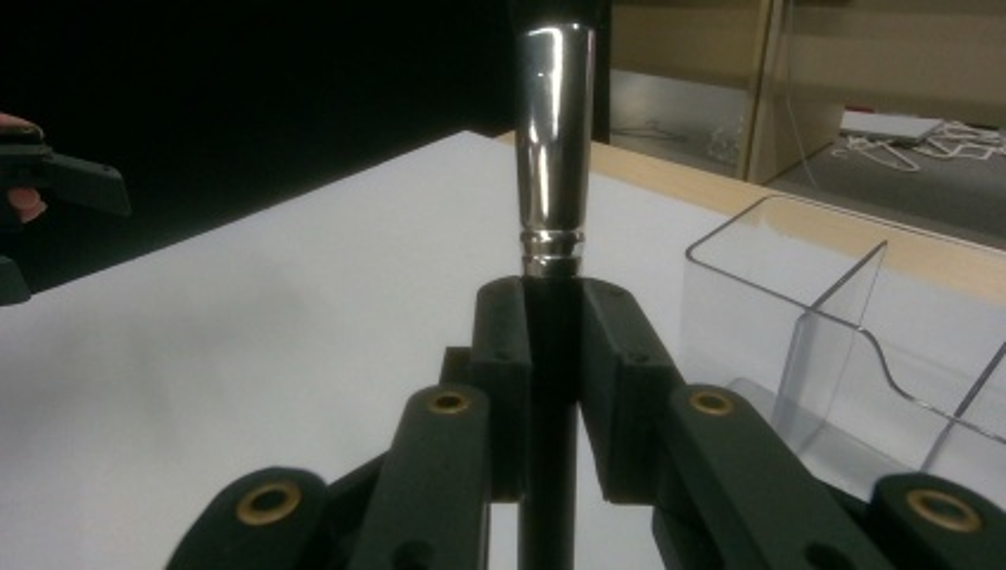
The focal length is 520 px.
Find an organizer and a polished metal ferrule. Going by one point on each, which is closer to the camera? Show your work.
Organizer: at (888, 381), depth ≈ 13.7 cm
Polished metal ferrule: at (554, 46), depth ≈ 8.2 cm
Compare the depths: 8.2 < 13.7
Answer: polished metal ferrule
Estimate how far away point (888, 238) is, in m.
0.18
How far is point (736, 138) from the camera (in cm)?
201.5
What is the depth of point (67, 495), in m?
0.26
